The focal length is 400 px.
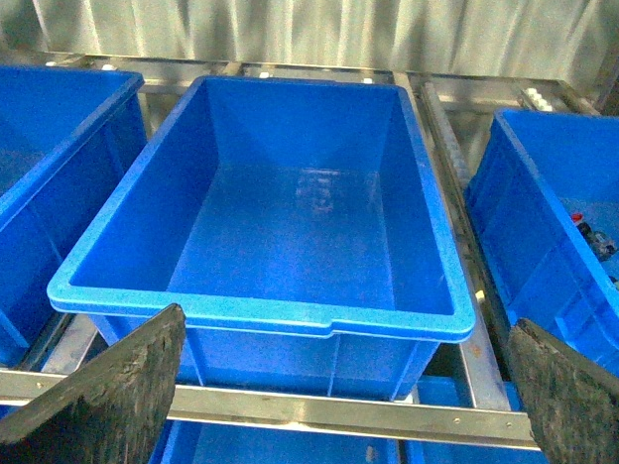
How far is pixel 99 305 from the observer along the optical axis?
1.013 ft

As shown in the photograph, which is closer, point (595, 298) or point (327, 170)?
point (595, 298)

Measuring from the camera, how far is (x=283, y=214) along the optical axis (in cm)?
66.7

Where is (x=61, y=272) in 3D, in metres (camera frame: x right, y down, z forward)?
(-0.207, 0.034, 0.328)

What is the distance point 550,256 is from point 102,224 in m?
0.47

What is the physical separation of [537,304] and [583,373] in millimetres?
434

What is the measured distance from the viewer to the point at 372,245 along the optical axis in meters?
0.61

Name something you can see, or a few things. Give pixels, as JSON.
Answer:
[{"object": "empty large blue crate", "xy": [261, 308]}]

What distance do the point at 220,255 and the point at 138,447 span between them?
513 millimetres

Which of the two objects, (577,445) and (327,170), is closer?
(577,445)

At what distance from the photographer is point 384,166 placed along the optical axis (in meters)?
0.71

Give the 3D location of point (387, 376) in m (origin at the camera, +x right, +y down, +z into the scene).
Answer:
(0.077, 0.142, 0.388)

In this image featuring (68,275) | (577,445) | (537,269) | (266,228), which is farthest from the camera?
(266,228)

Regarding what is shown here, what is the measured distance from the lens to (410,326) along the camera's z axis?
0.30m

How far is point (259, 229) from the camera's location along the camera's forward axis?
2.083ft

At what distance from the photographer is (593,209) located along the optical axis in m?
0.72

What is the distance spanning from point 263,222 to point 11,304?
34.9 centimetres

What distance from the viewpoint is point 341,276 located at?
1.840 feet
